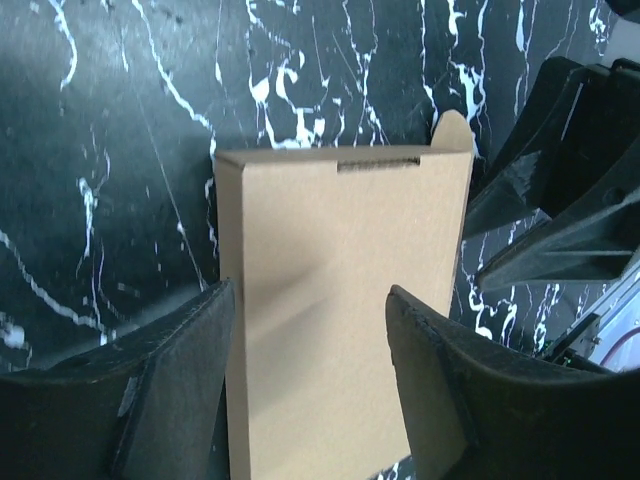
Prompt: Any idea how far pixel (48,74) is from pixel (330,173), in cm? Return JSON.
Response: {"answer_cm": 10.0}

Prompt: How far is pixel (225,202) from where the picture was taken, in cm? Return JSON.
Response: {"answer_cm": 15.1}

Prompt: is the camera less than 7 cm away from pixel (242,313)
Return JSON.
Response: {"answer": false}

